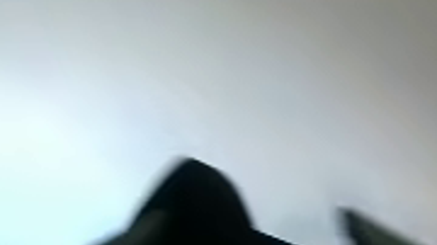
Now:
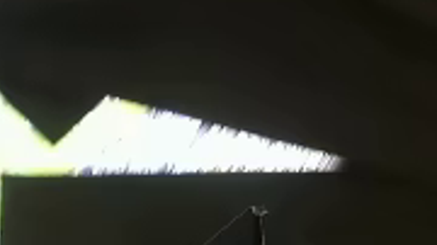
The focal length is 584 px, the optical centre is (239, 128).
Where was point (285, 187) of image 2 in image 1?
out of view
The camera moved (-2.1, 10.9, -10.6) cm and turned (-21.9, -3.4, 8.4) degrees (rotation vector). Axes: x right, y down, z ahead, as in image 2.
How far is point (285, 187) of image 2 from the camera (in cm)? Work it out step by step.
Same point in image 1: out of view, so can't triangulate
Depth: about 41.8 cm
